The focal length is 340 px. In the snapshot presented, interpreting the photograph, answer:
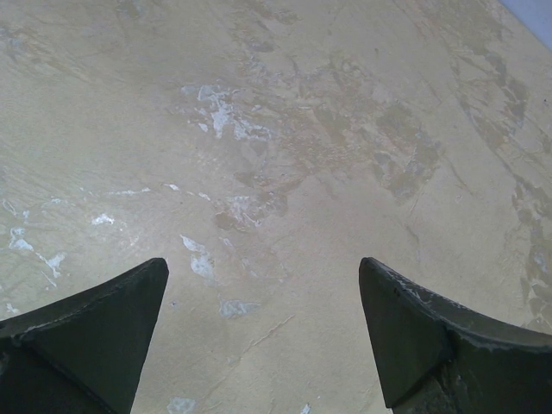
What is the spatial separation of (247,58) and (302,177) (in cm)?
11.1

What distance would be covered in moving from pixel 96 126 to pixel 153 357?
163 millimetres

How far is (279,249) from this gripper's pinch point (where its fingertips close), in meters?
0.105

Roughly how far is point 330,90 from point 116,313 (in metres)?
0.256

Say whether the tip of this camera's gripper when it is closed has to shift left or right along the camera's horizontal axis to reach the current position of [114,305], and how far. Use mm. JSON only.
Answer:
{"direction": "left", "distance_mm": 41}

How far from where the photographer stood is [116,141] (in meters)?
0.237

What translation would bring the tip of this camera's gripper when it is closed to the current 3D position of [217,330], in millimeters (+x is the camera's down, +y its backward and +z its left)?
(58, -81, 35)

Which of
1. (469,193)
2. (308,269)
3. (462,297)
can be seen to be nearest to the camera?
(308,269)

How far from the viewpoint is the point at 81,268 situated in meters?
0.215

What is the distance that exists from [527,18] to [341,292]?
40.8 cm

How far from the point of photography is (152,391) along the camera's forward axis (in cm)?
21.1

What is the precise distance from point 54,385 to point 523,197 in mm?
393

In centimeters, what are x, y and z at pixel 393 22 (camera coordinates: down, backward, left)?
(-18.8, -33.5, -11.4)

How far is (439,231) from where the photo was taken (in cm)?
29.6

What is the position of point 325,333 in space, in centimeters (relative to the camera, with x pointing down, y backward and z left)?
(9.2, -24.9, -3.4)

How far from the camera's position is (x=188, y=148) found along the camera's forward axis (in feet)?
0.822

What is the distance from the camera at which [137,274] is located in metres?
0.118

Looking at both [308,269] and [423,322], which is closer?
[423,322]

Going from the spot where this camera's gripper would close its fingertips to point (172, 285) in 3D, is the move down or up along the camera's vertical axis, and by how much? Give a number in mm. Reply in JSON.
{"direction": "down", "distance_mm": 27}

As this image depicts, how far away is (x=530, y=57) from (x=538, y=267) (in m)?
0.242

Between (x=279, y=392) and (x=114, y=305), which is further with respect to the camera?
(x=279, y=392)

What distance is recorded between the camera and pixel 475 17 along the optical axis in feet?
1.217

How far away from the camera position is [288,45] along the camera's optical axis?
0.295 metres

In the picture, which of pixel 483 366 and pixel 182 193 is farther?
pixel 182 193

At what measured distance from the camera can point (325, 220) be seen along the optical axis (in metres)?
0.268

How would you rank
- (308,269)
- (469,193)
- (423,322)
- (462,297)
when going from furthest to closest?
(469,193) > (462,297) > (308,269) > (423,322)

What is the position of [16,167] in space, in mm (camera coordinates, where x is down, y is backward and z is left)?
(-28, -217, 172)
